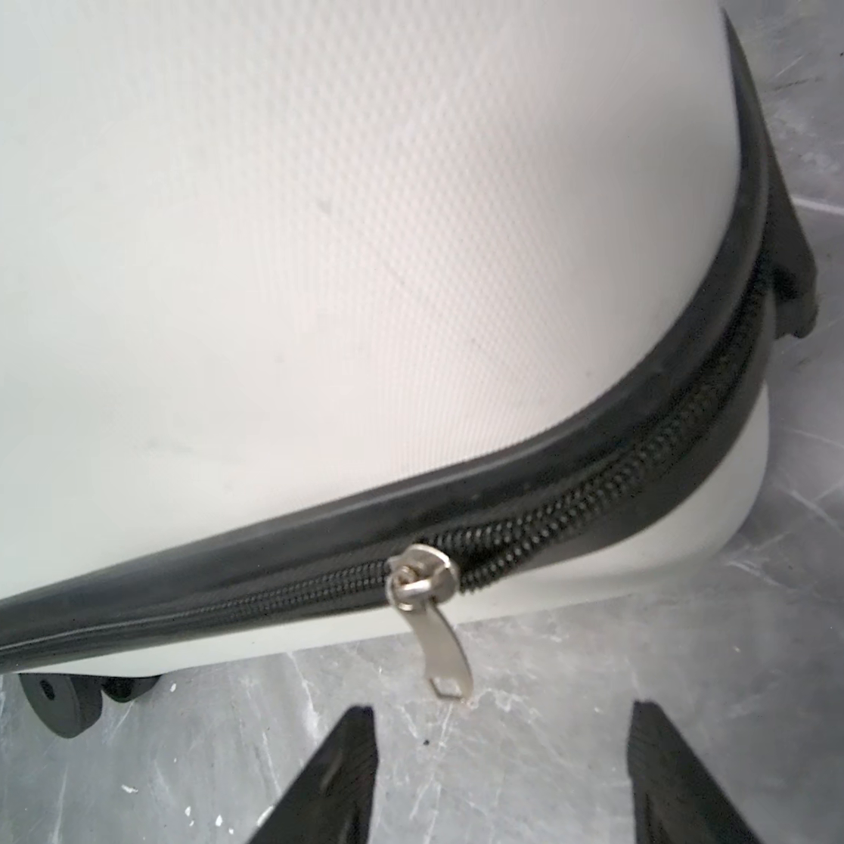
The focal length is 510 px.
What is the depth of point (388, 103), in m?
0.05
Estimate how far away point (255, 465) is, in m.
0.08
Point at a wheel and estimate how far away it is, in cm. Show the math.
Pixel: (63, 697)
Edge pixels: (30, 705), (101, 707)
Size in the image = √((101 - 30)² + (707 - 705)²) = 71 px
True size ≈ 3.8 cm
Distance = focal length · true size / size in the image = 510 · 3.8 / 71 = 27.3 cm
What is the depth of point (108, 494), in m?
0.10
